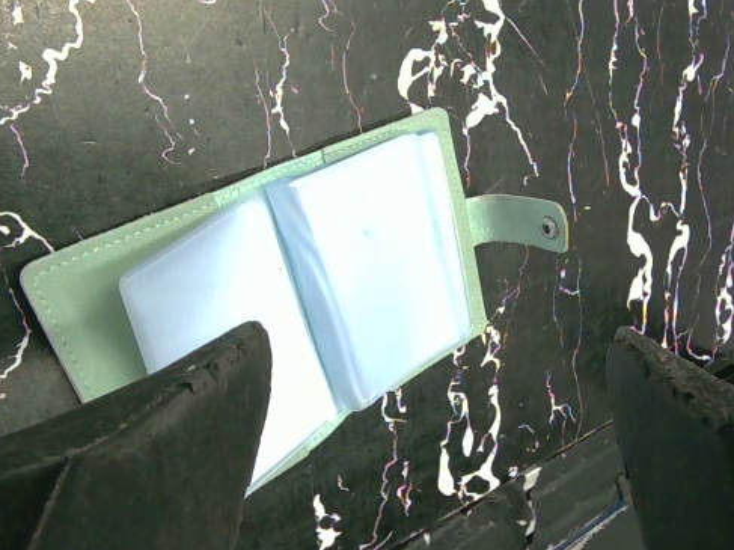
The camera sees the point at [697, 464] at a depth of 9.0 cm.
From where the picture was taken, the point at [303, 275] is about 23.3 cm away.
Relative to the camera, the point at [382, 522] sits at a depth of 29.2 cm.
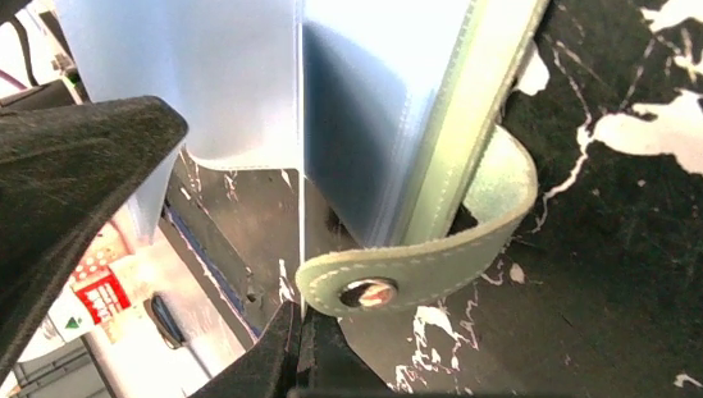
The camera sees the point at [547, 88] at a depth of 9.1 cm.
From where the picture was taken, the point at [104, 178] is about 10.3 cm away.
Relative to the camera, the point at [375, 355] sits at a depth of 19.4 cm.
